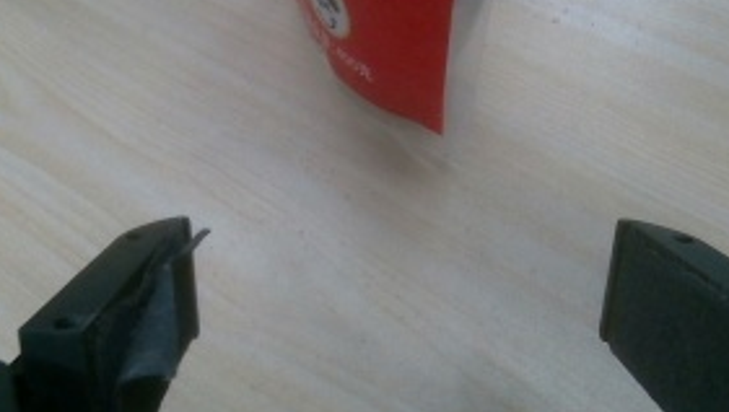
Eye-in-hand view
From where the picture was taken, pixel (437, 294) is about 143 millimetres away.
Looking at pixel (688, 265) and pixel (610, 389), the camera sits closer to pixel (688, 265).
The distance between the camera and pixel (367, 193) comes out to 159 millimetres.
The Euclidean distance from pixel (657, 91) to pixel (437, 294) measures 98 millimetres.
